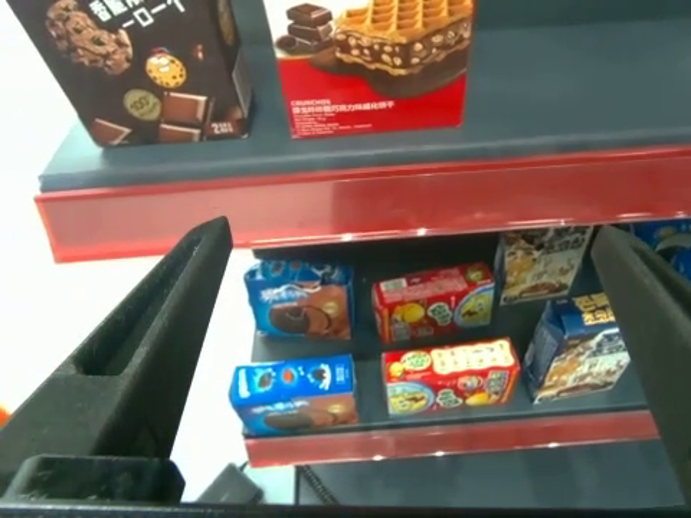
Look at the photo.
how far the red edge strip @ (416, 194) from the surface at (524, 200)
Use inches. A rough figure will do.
2 inches
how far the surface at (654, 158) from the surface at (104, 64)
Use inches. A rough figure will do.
10 inches
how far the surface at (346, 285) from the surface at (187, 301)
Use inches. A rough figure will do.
17 inches
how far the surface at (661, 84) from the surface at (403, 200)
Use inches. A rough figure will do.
6 inches
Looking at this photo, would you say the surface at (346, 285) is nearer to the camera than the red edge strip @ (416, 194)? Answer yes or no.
No
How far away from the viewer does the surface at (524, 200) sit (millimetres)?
227 millimetres
